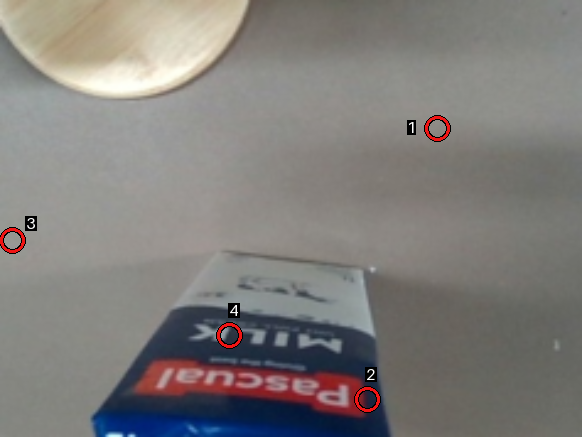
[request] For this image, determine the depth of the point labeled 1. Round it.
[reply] 0.33 m.
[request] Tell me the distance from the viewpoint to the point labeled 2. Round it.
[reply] 0.17 m.
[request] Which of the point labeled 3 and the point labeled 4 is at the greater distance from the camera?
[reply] The point labeled 3.
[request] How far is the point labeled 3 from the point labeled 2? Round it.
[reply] 0.24 m.
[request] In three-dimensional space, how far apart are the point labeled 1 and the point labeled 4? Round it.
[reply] 0.17 m.
